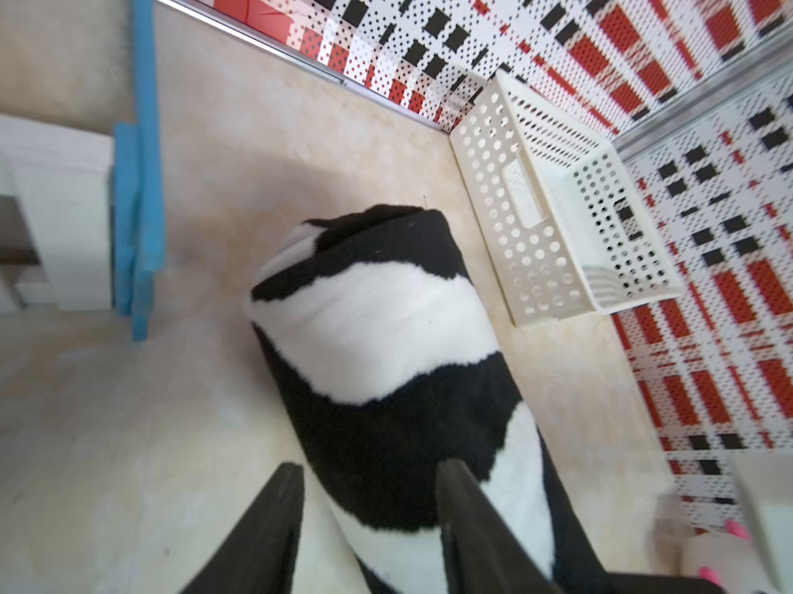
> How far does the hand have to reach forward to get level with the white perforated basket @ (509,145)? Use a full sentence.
The forward offset of the white perforated basket @ (509,145) from the gripper's fingertips along the tool axis is 0.304 m.
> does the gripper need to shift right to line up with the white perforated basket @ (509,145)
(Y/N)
Y
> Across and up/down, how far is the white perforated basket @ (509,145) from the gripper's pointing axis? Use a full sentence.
In the tool frame, pointing the fingers straight at the white perforated basket @ (509,145) calls for a shift of 0.146 m right and 0.061 m up.
